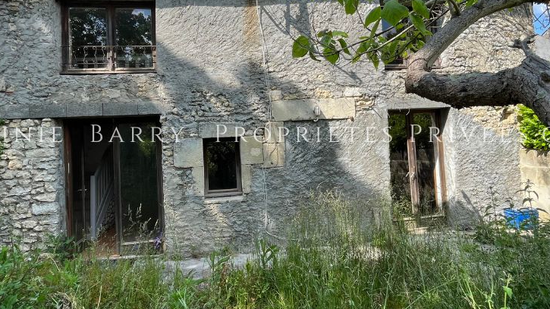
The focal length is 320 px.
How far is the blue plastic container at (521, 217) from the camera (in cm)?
256.2
